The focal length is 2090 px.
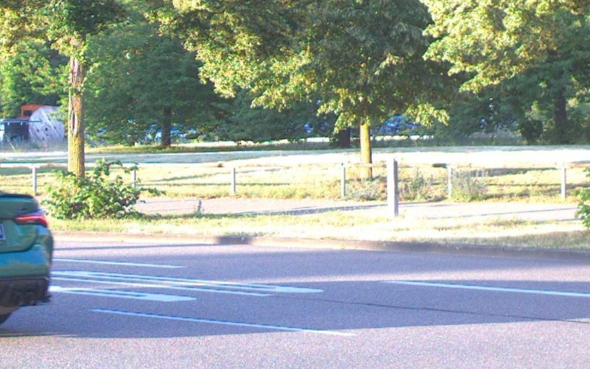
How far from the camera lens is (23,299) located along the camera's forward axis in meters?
14.0

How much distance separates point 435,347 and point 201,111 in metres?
64.8

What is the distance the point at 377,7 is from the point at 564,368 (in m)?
26.8

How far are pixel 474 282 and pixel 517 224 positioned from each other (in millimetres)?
9556

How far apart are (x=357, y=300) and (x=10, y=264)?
5.61 meters

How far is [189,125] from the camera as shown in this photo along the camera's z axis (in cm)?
7886

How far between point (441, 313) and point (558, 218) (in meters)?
14.7

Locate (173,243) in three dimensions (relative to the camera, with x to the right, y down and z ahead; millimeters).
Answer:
(-1654, 794, 28368)

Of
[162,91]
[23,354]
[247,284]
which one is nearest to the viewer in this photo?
[23,354]

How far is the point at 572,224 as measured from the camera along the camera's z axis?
98.6 ft

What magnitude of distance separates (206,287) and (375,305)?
2.58m

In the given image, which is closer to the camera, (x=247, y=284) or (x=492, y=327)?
(x=492, y=327)

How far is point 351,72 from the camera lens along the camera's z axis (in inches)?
1514

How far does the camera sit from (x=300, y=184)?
41.8m

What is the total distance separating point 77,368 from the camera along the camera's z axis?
13.2m

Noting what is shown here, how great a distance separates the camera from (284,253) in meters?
26.0

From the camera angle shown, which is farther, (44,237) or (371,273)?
(371,273)

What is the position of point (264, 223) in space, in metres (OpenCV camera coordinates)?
(-0.46, 0.59, 31.62)

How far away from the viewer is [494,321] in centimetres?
1696

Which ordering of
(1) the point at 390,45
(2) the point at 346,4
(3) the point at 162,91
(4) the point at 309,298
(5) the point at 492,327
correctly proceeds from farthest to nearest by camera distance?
(3) the point at 162,91
(1) the point at 390,45
(2) the point at 346,4
(4) the point at 309,298
(5) the point at 492,327

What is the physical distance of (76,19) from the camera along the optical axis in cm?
3345

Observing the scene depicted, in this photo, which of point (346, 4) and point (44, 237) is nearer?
point (44, 237)

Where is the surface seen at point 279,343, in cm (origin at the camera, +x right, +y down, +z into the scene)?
(-11, 113, 1497)
